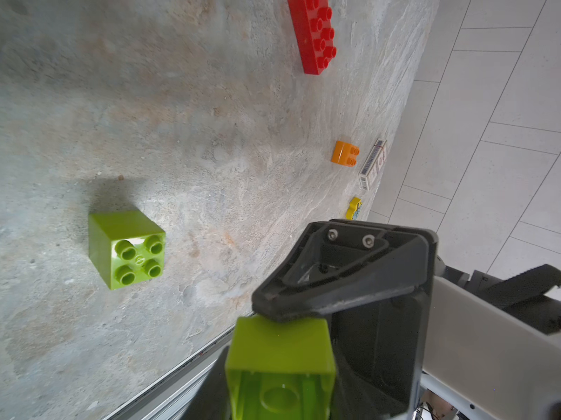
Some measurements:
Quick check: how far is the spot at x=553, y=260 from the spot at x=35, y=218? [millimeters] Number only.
844
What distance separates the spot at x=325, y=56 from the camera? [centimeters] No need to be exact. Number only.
25
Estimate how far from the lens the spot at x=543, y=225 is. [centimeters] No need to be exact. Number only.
51
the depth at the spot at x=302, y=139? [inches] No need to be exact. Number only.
11
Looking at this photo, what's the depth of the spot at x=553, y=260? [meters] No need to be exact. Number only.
0.51
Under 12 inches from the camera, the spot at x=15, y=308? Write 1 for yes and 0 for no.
1
